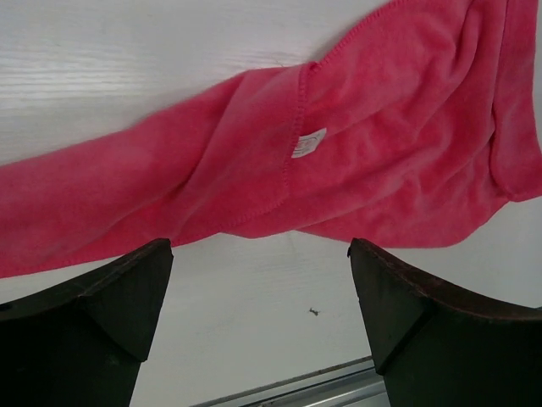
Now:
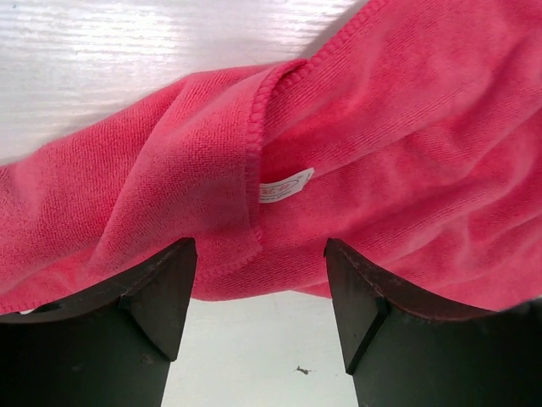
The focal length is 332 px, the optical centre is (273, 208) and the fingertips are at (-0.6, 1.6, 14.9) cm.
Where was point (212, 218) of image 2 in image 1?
[262, 167]
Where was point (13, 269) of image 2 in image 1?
[126, 203]
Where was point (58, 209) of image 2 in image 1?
[163, 155]
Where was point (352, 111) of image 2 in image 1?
[342, 98]
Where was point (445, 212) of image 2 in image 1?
[404, 169]
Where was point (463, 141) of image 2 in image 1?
[410, 118]
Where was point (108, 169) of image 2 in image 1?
[198, 128]
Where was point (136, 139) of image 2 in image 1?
[215, 109]
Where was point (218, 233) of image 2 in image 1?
[263, 180]
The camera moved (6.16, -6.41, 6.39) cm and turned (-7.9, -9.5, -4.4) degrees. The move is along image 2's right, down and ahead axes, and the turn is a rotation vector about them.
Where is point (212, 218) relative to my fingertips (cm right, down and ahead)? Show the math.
Match in image 1: (262, 167)
Lens distortion: small
With the camera's turn undone = (262, 167) rotated by (7.9, 9.5, 4.4) degrees = (323, 120)
Disparity in x = 323 − 212 = 111 px
Pixels from centre = 323 − 273 = 50 px
Depth = (focal length × move right − pixels from centre × move ahead) / disparity = (332 × 6.16 − 50 × 6.39) / 111 = (2045.12 − 319.5) / 111 = 1725.62 / 111 = 15.5 cm
Right of the camera = (x − centre x) × depth / focal length = (212 − 273) × 15.5 / 332 = -2.8 cm
Down from the camera = (y − centre y) × depth / focal length = (218 − 208) × 15.5 / 332 = 0.5 cm
Offset = (right, down, depth) − fingertips = (-2.8, 0.5, 15.5) − (-0.6, 1.6, 14.9) = (-2.2, -1.1, 0.6) cm
If I closed now, would that point be between the fingertips? maybe
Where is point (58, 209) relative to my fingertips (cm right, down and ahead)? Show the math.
Match in image 1: (163, 155)
Lens distortion: small
With the camera's turn undone = (163, 155) rotated by (7.9, 9.5, 4.4) degrees = (225, 103)
Disparity in x = 225 − 58 = 167 px
Pixels from centre = 225 − 273 = -48 px
Depth = (focal length × move right − pixels from centre × move ahead) / disparity = (332 × 6.16 − (-48) × 6.39) / 167 = (2045.12 − (-306.72)) / 167 = 2351.84 / 167 = 14.1 cm
Right of the camera ≈ -9.3 cm
Down from the camera ≈ 0.0 cm
Offset = (right, down, depth) − fingertips = (-9.3, 0.0, 14.1) − (-0.6, 1.6, 14.9) = (-8.7, -1.6, -0.8) cm
If I closed now, would that point be between the fingertips? no
